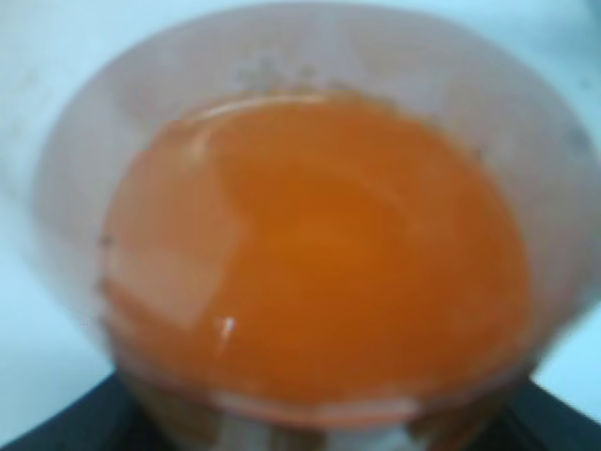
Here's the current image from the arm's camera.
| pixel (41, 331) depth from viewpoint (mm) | 210 |
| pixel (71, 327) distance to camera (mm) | 212 |
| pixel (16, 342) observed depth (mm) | 207 |
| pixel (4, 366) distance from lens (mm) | 200 |
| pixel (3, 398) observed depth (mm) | 192 |
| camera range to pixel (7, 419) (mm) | 187 |
